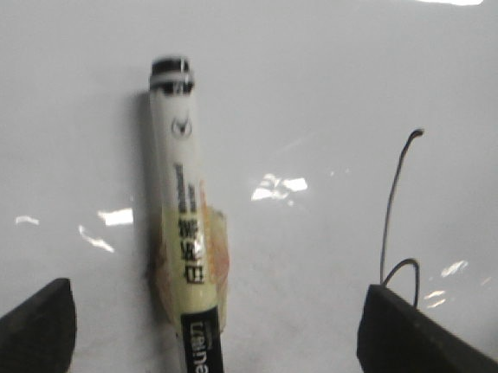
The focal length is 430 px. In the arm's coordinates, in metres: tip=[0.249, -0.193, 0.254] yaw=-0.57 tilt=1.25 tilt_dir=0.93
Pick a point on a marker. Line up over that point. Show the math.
Marker: at (187, 260)
Going straight down, the gripper lands at: (194, 371)
Error right in the picture ≈ -0.009 m
Error up in the picture ≈ 0.022 m
Picture right, in the arm's axes = (cos(yaw), sin(yaw)) = (cos(-0.57), sin(-0.57)) = (0.842, -0.540)
Picture up, in the arm's axes = (-sin(yaw), cos(yaw)) = (0.540, 0.842)
Move = error right * picture right + error up * picture up = -0.009 * (0.842, -0.540) + 0.022 * (0.540, 0.842) = (0.004, 0.023) m
Target = tip + move = (0.249, -0.193) + (0.004, 0.023) = (0.253, -0.170) m
Distance to move = sqrt(0.004^2 + 0.023^2) = 0.023 m
Lined up before the move (within 0.02 m)? 0.023 >= 0.02, so no
